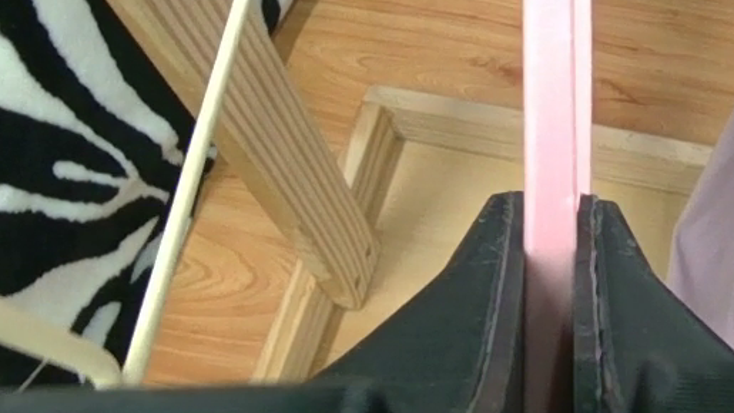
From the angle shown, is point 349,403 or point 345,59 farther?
point 345,59

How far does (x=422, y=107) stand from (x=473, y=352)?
0.53 metres

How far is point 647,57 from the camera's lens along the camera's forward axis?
2.100 ft

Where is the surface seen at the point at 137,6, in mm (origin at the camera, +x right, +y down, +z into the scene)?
(-77, -69, 330)

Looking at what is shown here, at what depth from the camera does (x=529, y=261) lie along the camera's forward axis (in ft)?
0.38

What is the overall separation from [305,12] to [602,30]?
23.1cm

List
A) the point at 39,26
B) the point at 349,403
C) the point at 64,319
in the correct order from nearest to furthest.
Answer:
the point at 349,403, the point at 39,26, the point at 64,319

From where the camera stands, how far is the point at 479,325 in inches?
3.77

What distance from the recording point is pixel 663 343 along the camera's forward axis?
0.09 metres

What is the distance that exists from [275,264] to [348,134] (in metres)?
0.10

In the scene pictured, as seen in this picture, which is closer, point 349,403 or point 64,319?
point 349,403

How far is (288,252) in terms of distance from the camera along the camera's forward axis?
2.119 ft

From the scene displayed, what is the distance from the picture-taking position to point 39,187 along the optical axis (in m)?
0.56

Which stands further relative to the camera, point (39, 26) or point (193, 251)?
point (193, 251)

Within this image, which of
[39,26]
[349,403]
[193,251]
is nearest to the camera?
[349,403]

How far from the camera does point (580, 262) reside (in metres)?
0.11

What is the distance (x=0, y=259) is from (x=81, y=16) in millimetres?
142

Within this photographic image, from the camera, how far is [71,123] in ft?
1.85

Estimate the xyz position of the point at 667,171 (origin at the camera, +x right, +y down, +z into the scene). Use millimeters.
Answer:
(193, -21, 569)

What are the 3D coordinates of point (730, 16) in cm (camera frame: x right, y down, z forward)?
(26.8, -14.0, 63.9)

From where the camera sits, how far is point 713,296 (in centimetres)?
52.4

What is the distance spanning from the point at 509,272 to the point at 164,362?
550 millimetres

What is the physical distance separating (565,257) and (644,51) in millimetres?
569
